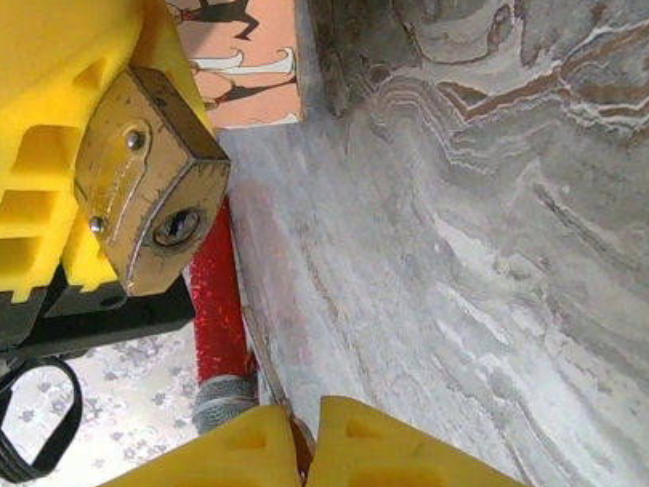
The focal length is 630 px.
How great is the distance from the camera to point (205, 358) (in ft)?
1.559

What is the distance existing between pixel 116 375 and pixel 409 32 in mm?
567

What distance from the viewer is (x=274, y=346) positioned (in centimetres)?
40.1

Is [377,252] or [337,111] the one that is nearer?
[377,252]

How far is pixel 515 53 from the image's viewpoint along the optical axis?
0.115 m

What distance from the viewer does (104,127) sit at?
4.08 inches

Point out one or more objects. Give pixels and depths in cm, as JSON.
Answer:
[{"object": "red rod", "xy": [213, 305], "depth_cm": 49.6}, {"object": "key", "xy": [266, 361], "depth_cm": 41.9}, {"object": "small brass padlock", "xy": [146, 177], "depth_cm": 9.7}]

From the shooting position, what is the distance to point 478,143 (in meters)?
0.131

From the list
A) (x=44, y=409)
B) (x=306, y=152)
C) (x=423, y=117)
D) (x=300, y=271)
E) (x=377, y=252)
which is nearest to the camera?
(x=423, y=117)

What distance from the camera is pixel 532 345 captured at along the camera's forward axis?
12.1cm

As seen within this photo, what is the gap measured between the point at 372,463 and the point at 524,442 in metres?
0.064

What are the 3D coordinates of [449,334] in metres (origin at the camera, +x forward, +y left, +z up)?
(0.154, -0.030, -0.022)

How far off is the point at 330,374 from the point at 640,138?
197mm

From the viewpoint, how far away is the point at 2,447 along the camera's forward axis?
17.4 cm

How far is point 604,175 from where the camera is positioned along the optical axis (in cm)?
9.6

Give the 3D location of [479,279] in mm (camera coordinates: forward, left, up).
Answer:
(137, -33, -8)

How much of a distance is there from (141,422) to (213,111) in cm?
52.2

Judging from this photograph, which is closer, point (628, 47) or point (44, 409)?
point (628, 47)
